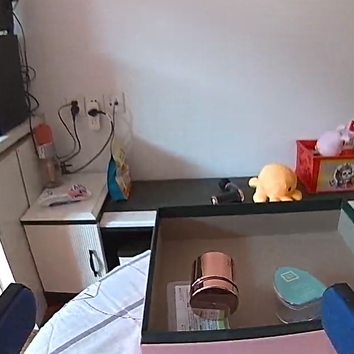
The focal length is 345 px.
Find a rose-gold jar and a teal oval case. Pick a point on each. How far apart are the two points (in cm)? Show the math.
Rose-gold jar: at (214, 279), depth ≈ 30.2 cm
Teal oval case: at (297, 285), depth ≈ 33.4 cm
Difference across the image ≈ 9.5 cm
Depth difference = 33.4 - 30.2 = 3.2 cm
Distance = √(difference across the image² + depth difference²) = √(9.5² + 3.2²) = 10.0 cm
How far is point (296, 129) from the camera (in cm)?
139.7
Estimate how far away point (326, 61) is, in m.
1.281
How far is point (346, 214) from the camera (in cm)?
45.3
